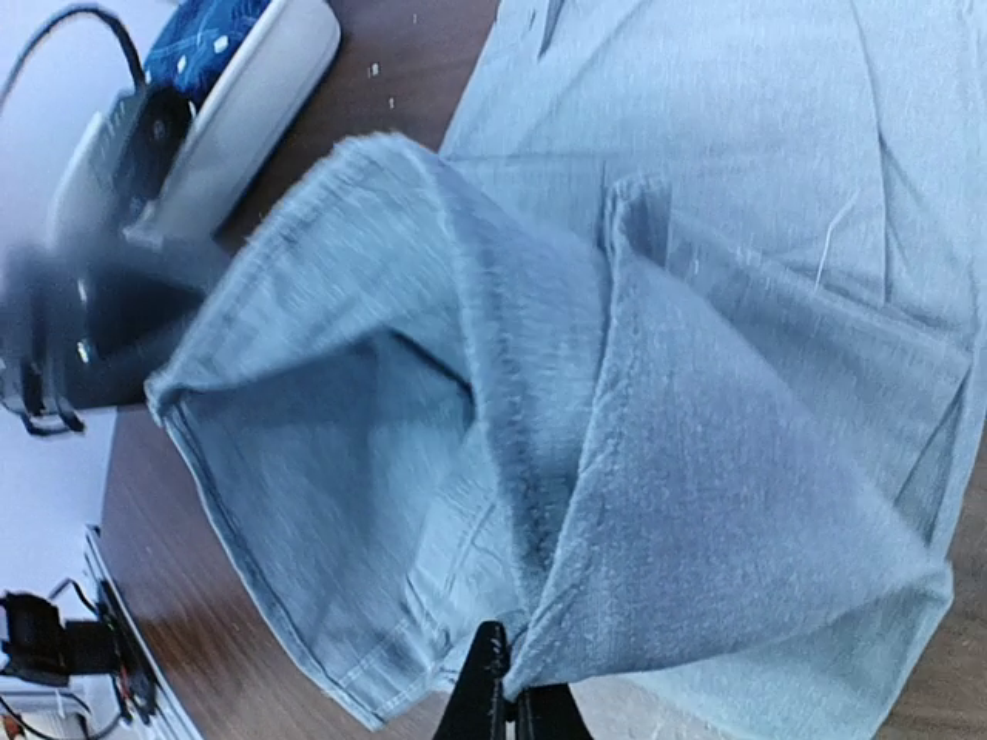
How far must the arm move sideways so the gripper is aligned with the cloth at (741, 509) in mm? Right: 46 millimeters
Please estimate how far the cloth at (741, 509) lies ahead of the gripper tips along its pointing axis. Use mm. ~12 millimeters
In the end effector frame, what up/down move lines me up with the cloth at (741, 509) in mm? Up: 23 millimeters
